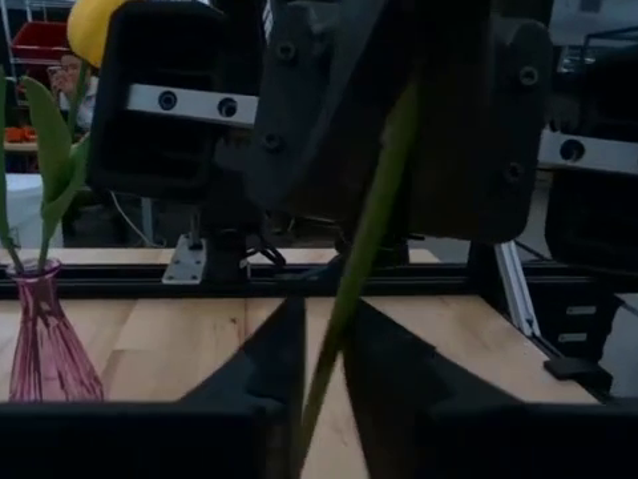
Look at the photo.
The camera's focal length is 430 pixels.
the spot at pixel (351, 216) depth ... 10.3 centimetres
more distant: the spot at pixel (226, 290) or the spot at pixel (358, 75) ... The spot at pixel (226, 290)
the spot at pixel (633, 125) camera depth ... 13.5 centimetres
